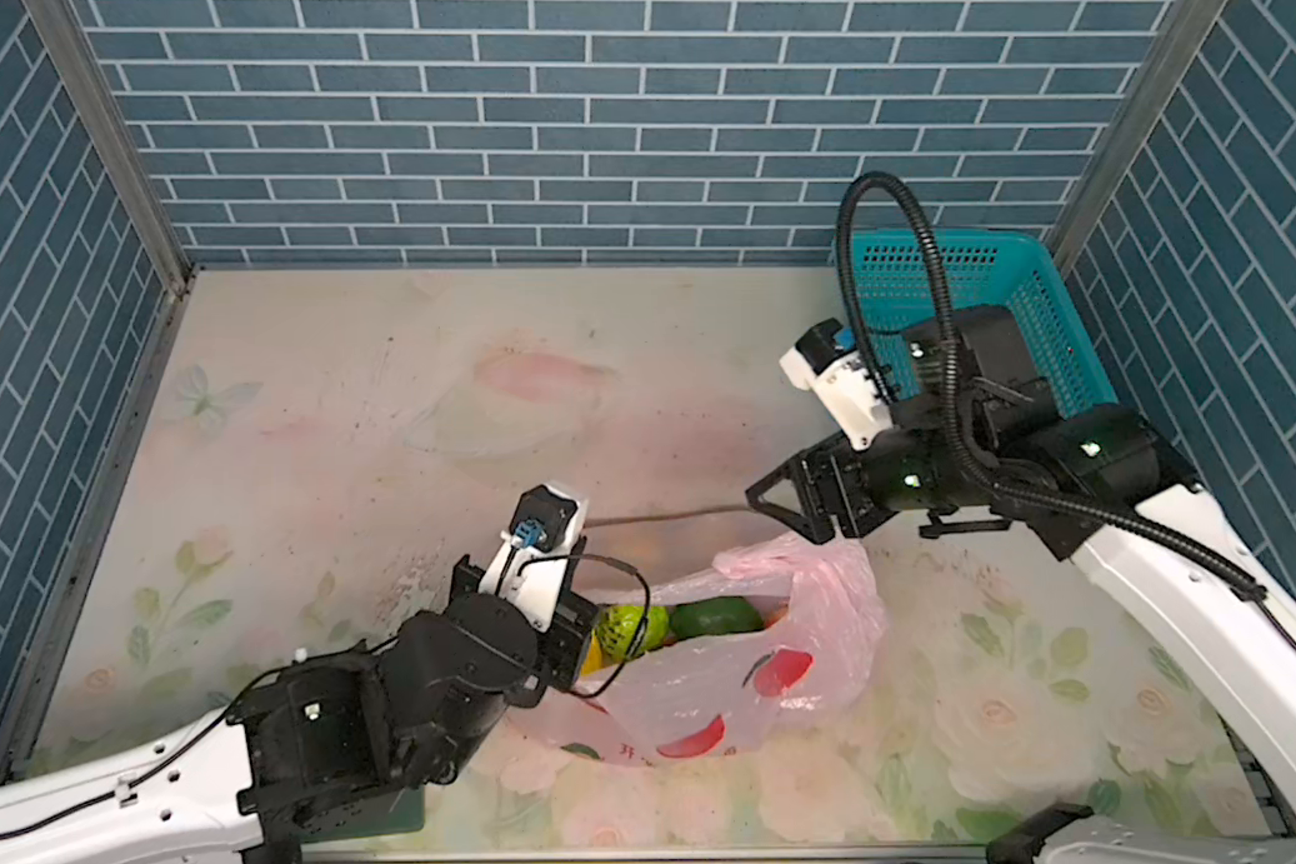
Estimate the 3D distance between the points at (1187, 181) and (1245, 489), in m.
0.335
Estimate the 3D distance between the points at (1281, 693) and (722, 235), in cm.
88.5
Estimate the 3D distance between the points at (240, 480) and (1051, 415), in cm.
82.2
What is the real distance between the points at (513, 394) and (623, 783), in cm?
45.7
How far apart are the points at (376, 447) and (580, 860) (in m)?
0.489
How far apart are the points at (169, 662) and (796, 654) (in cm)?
60.2
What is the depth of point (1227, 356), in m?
0.946
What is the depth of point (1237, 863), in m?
0.512
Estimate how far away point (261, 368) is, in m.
1.134
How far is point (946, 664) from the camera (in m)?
0.901
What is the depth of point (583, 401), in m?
1.109
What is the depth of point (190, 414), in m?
1.093
